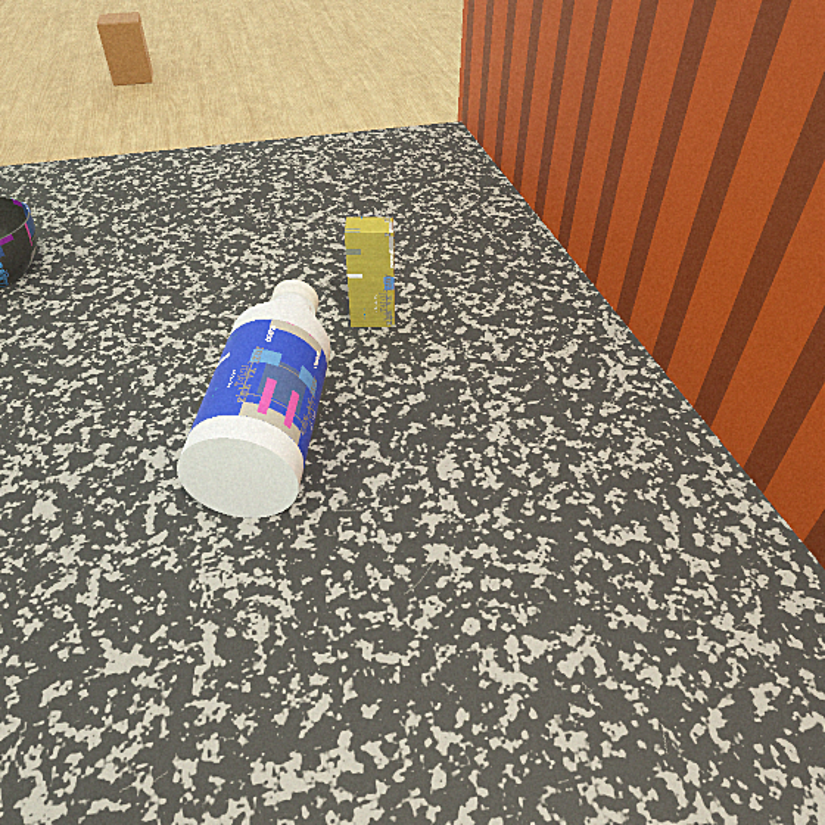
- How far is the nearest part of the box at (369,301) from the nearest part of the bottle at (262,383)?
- 2.1cm
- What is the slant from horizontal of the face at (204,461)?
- 90 deg
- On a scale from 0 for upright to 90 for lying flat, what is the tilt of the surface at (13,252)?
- 11 deg
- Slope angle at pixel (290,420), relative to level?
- 53 deg
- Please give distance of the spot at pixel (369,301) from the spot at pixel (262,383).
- 13.9cm
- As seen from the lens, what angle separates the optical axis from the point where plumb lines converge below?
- 46 deg
